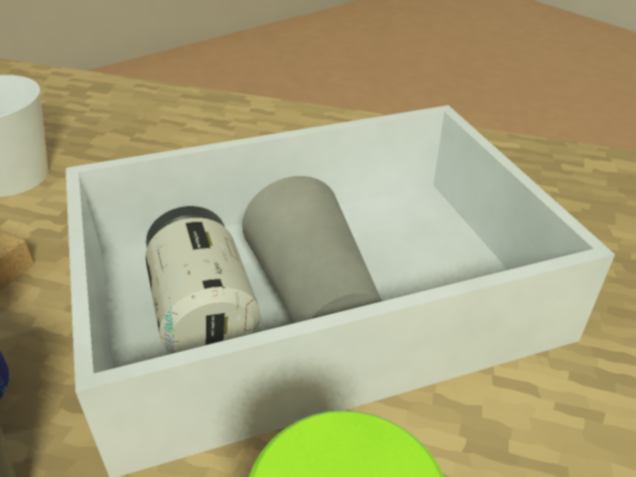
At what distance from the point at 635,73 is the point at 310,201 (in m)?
3.05

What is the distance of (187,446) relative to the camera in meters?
0.33

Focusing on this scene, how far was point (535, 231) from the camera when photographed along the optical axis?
0.41 m

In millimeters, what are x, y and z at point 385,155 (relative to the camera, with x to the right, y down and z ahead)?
(55, -68, 499)

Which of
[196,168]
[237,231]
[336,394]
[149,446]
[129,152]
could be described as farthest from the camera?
[129,152]

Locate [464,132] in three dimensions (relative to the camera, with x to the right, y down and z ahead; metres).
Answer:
(0.113, -0.082, 0.469)

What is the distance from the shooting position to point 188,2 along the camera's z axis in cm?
305.1

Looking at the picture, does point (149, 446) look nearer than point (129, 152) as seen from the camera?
Yes

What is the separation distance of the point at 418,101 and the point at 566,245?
238.2cm

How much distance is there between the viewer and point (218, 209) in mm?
476

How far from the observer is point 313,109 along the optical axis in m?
0.66

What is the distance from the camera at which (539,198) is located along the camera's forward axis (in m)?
0.40

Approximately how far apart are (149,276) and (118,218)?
0.285 feet

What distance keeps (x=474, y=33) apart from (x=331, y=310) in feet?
10.82

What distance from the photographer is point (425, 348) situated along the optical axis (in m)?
0.35

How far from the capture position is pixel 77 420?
0.35 metres

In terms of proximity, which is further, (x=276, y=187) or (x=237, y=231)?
(x=237, y=231)
